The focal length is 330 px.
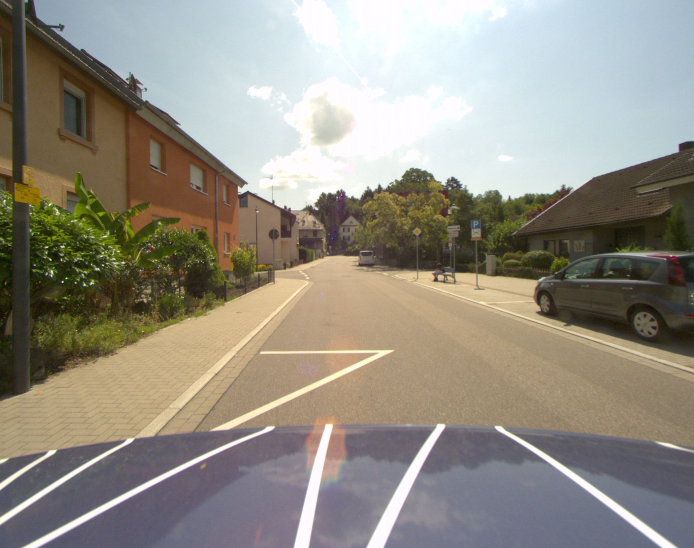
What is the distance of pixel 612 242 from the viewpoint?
67.4 ft

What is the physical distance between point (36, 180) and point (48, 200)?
1.71 ft

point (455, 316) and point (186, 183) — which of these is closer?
point (455, 316)

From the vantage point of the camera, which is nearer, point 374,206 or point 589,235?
point 589,235

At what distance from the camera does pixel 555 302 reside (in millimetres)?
8186

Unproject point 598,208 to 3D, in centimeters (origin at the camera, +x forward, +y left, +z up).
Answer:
(2124, -1549, 411)

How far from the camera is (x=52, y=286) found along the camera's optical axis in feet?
12.9

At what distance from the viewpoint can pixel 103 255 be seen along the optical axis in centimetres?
495

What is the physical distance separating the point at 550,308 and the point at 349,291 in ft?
28.3

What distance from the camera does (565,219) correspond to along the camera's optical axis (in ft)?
75.5

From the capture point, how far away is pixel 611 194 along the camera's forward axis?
2238 cm

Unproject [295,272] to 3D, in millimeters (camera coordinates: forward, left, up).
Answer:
(31565, 5003, 130)

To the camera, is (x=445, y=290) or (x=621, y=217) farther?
(x=621, y=217)

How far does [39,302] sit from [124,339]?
5.93 ft

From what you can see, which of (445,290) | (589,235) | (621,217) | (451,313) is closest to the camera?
(451,313)

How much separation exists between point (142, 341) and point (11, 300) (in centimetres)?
246

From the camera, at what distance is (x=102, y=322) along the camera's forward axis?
620cm

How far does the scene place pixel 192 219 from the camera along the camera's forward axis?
14.9 m

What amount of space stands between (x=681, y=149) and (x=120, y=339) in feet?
103

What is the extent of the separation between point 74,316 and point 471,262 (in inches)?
1116

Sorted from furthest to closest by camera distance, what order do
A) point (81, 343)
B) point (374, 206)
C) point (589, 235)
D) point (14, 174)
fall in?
point (374, 206) > point (589, 235) > point (14, 174) > point (81, 343)

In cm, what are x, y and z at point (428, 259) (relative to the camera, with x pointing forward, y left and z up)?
(3945, -939, 181)

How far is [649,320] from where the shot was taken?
19.3 ft
